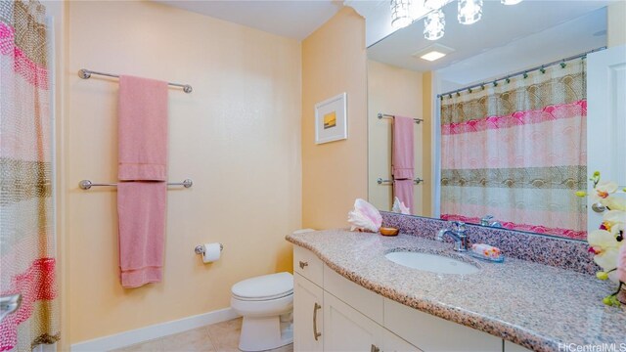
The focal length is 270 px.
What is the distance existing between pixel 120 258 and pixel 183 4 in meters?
1.83

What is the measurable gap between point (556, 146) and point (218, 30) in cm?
228

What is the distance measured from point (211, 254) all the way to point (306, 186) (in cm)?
96

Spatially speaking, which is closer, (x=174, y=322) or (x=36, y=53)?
(x=36, y=53)

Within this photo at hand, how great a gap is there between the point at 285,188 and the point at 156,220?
1026 millimetres

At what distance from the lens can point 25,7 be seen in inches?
44.4

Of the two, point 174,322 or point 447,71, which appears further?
point 174,322

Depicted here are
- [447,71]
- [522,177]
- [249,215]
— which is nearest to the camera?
[522,177]

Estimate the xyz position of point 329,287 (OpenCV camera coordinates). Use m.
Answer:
(0.07, 0.50, 1.20)

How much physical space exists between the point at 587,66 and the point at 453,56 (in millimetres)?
535

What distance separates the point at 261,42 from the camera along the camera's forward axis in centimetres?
233

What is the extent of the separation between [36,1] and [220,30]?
1.13 meters

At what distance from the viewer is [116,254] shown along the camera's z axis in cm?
181

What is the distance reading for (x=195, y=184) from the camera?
2049 millimetres

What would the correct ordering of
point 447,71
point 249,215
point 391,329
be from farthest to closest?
point 249,215 > point 447,71 > point 391,329

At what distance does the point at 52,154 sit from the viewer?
1.39 m

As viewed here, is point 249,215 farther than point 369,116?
Yes

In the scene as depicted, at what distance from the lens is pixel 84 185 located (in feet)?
5.57

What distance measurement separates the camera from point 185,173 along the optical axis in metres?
2.02

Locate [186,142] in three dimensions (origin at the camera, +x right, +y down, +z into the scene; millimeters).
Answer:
(-950, -253, 2021)

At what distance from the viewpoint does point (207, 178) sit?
2098mm

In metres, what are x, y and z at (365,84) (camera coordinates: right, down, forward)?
(0.35, -0.61, 1.81)

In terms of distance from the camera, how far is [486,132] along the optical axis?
1202 mm
